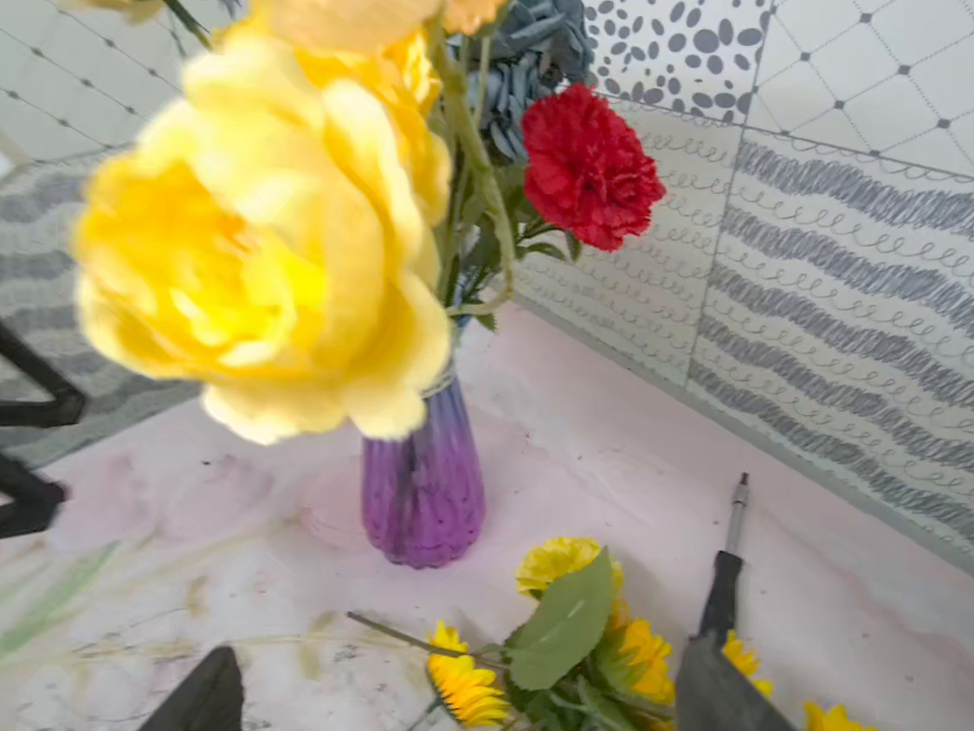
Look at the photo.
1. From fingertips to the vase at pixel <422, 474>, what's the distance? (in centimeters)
33.3 centimeters
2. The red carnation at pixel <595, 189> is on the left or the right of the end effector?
Right
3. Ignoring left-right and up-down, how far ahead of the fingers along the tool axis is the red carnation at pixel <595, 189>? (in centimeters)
19.1 centimeters
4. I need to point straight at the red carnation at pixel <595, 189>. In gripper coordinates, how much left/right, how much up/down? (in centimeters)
6.0 centimeters right and 3.1 centimeters up
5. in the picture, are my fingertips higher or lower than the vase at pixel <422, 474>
Lower
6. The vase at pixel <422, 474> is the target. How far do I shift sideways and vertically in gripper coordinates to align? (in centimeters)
2.5 centimeters left and 18.2 centimeters down
